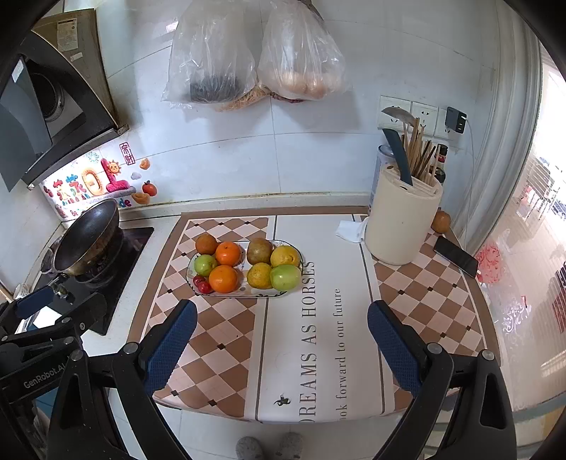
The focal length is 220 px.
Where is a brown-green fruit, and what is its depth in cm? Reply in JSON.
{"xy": [259, 250], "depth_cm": 47.3}
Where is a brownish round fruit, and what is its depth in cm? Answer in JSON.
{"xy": [206, 244], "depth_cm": 49.6}
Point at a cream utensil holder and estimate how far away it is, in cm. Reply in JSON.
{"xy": [403, 216], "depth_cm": 39.0}
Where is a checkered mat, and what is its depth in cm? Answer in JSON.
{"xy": [219, 329], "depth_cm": 41.5}
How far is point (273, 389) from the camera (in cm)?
32.5
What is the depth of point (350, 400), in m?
0.294
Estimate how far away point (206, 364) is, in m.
0.361
